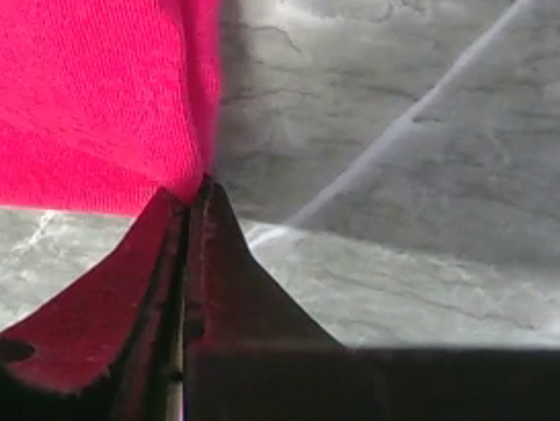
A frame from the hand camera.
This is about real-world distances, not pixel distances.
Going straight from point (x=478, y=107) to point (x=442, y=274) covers 40mm.
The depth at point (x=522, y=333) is 159mm.
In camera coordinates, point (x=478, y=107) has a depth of 123mm.
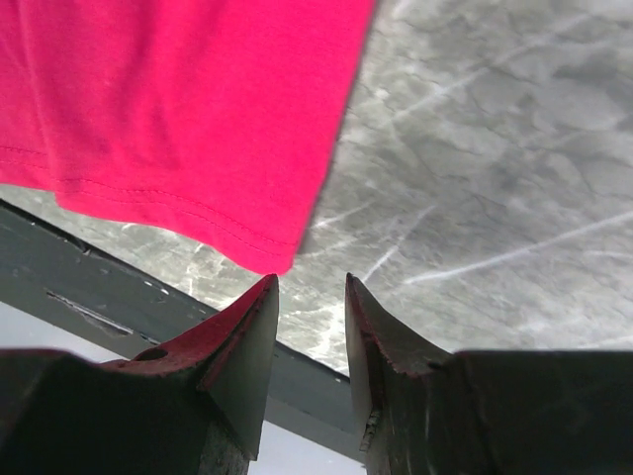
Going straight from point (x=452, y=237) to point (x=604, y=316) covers 83mm.
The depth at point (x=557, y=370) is 33mm.
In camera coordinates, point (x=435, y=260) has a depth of 177mm.
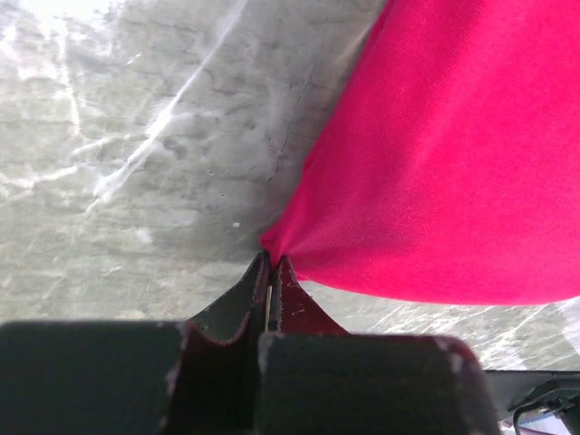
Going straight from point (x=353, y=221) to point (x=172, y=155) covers 72mm.
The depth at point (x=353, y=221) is 140mm.
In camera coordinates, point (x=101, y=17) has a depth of 83mm.
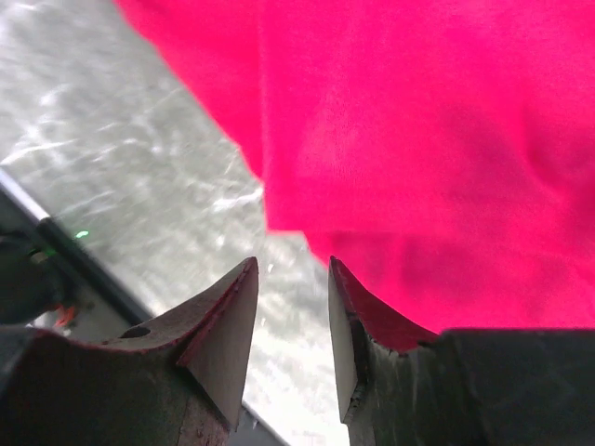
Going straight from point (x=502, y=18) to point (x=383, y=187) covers 78mm.
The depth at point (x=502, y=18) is 130mm.
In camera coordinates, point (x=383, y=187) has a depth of 170mm.
